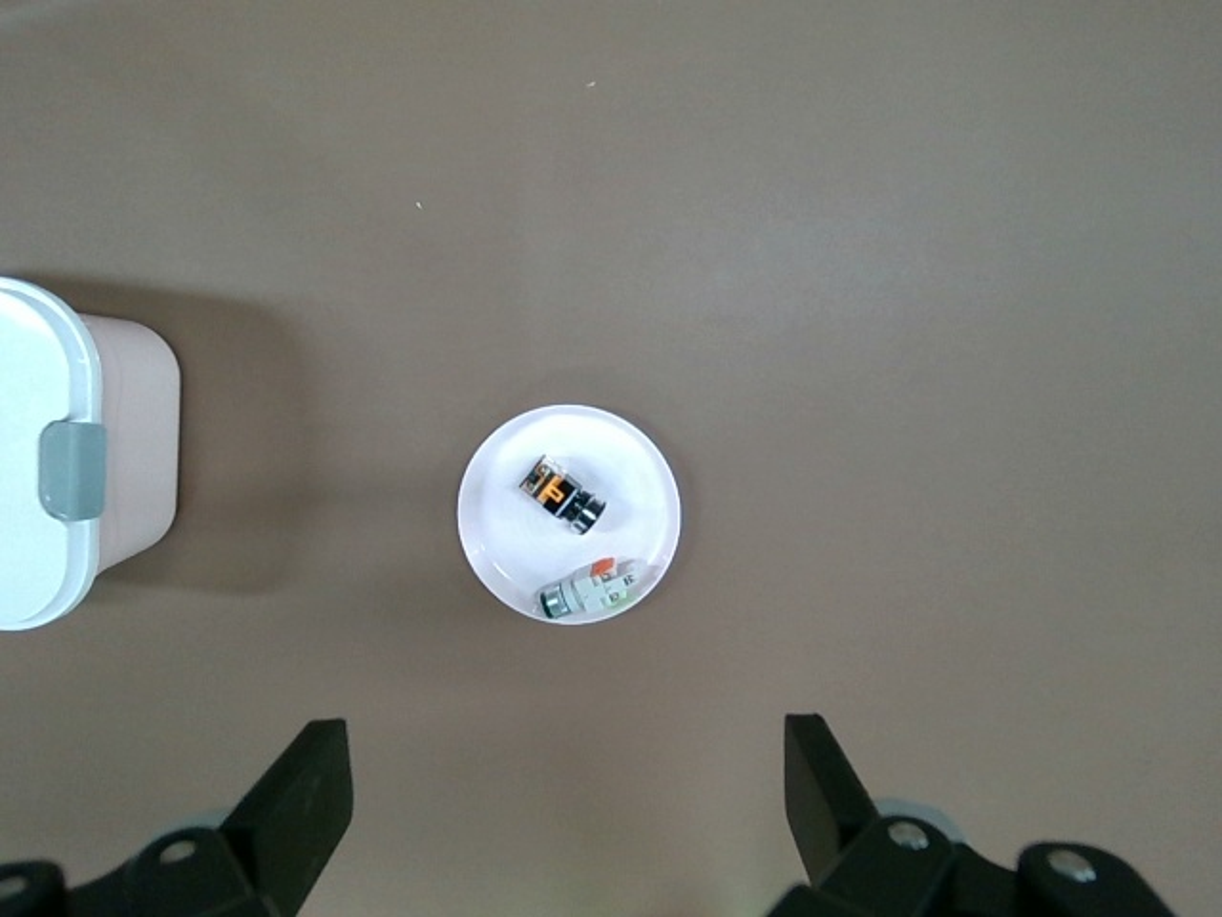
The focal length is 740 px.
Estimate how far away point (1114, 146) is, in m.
0.568
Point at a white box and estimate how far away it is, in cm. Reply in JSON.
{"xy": [39, 383], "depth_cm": 47.3}
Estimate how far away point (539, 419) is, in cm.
61.2
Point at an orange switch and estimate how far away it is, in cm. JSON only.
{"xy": [562, 495], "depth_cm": 59.3}
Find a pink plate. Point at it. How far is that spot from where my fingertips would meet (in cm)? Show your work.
Where the fingertips would meet: at (566, 730), depth: about 16.4 cm
Pink plate: at (501, 545), depth: about 63.0 cm
Ahead = object depth - fingertip depth = 63.0 - 16.4 = 46.6 cm
Right of the fingertips: about -8.7 cm
Down from the fingertips: about 1.2 cm
Distance = sqrt(ahead^2 + right^2 + down^2) = sqrt(46.6^2 + (-8.7)^2 + 1.2^2) = 47.4 cm
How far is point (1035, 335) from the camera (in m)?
0.591
